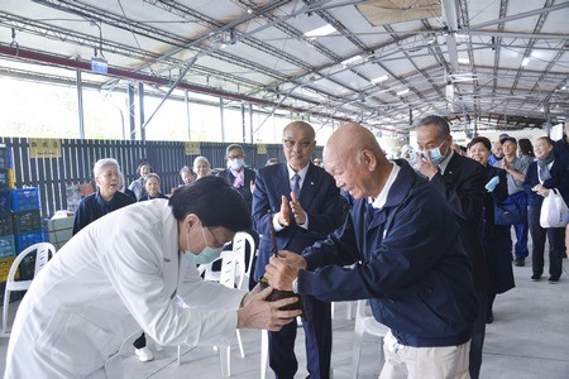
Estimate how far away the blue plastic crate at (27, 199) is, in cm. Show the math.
Edge pixels: (10, 200), (40, 200)
Real size: about 35.9 cm
Size in pixels = 40 - 10 = 30 px
Focal length: about 430 px
Distance = focal length * real size / size in pixels = 430 * 35.9 / 30 = 514.6 cm
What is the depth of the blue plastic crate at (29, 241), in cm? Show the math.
Edge pixels: (15, 244), (45, 239)
Real size: about 36.3 cm
Size in pixels = sqrt((45 - 15)^2 + (244 - 239)^2) = 30 px
Distance = focal length * real size / size in pixels = 430 * 36.3 / 30 = 520.3 cm
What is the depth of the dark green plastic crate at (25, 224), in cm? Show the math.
Edge pixels: (12, 224), (41, 220)
Real size: about 35.4 cm
Size in pixels = sqrt((41 - 12)^2 + (224 - 220)^2) = 29 px
Distance = focal length * real size / size in pixels = 430 * 35.4 / 29 = 524.9 cm
